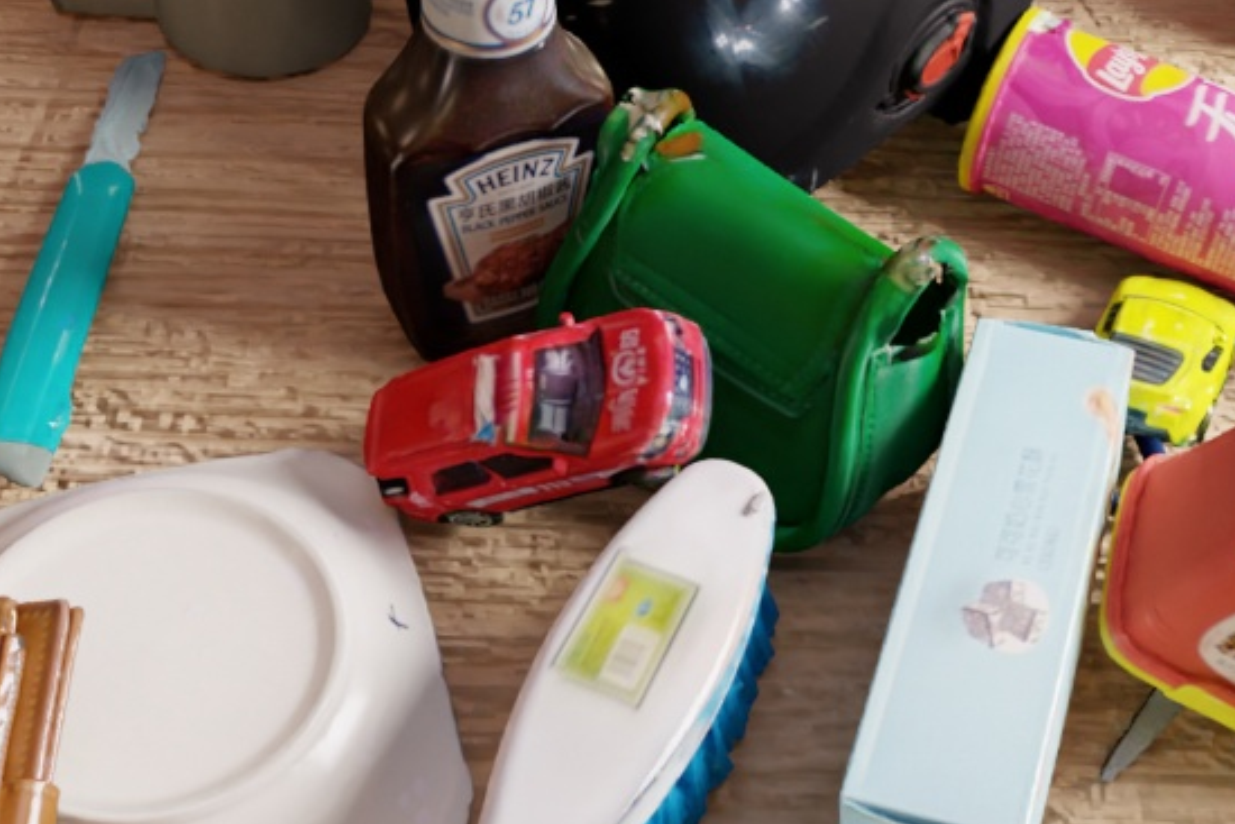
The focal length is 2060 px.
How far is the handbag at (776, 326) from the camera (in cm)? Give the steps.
Edge pixels: (568, 230), (943, 434)
Real size ≈ 13.3 cm
Size in the image = √((943 − 568)² + (434 − 230)²) = 427 px
Distance = focal length × real size ÷ size in the image = 2060 × 13.3 ÷ 427 = 64.2 cm
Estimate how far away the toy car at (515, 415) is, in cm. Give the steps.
Edge pixels: (365, 466), (711, 375)
Real size ≈ 10.8 cm
Size in the image = √((711 − 365)² + (466 − 375)²) = 358 px
Distance = focal length × real size ÷ size in the image = 2060 × 10.8 ÷ 358 = 62.1 cm
